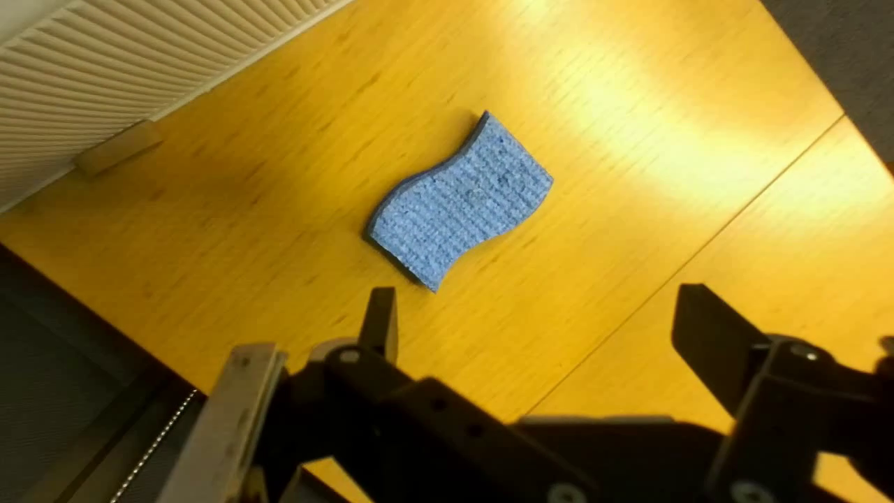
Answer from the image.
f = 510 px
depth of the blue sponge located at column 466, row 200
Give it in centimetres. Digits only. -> 33.7
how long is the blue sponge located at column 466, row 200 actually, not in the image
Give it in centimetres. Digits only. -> 11.2
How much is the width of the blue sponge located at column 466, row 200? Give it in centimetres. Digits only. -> 6.1
